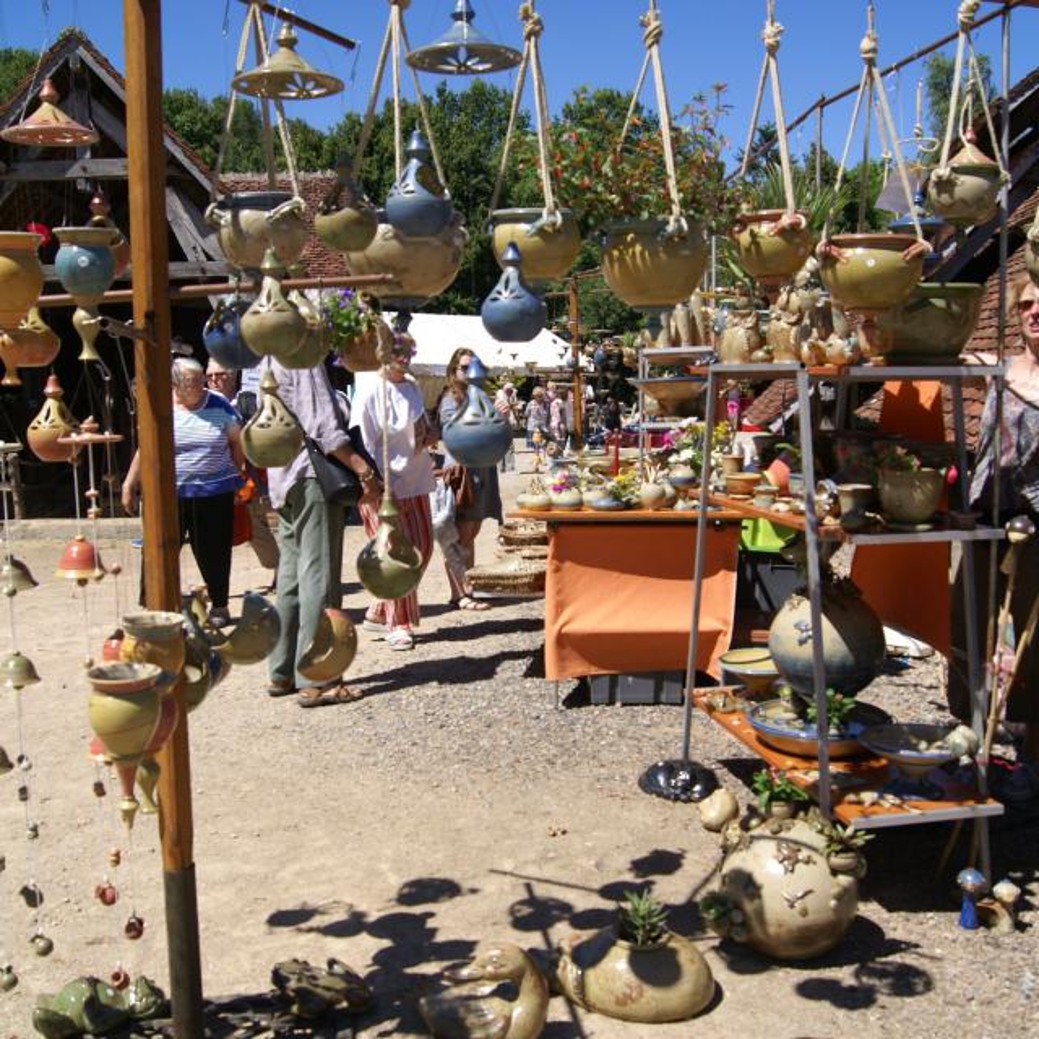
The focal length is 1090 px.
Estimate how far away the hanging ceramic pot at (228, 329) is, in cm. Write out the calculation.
Edge pixels: (237, 297), (236, 371)
Physical size ≈ 15.5 cm
Apparent size = sqrt((237 - 236)^2 + (371 - 297)^2) = 74 px
Distance from the camera = focal length * physical size / apparent size = 1090 * 15.5 / 74 = 228.3 cm
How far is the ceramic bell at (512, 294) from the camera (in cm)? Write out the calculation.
Edge pixels: (504, 250), (543, 329)
Physical size ≈ 17.7 cm
Apparent size = sqrt((543 - 504)^2 + (329 - 250)^2) = 88 px
Distance from the camera = focal length * physical size / apparent size = 1090 * 17.7 / 88 = 219.2 cm
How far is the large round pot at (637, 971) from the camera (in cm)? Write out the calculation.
Edge pixels: (556, 972), (716, 982)
Physical size ≈ 38.7 cm
Apparent size = sqrt((716 - 556)^2 + (982 - 972)^2) = 160 px
Distance from the camera = focal length * physical size / apparent size = 1090 * 38.7 / 160 = 263.6 cm
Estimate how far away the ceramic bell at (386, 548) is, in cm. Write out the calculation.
Edge pixels: (388, 497), (388, 600)
Physical size ≈ 20.9 cm
Apparent size = 600 - 497 = 103 px
Distance from the camera = focal length * physical size / apparent size = 1090 * 20.9 / 103 = 221.2 cm
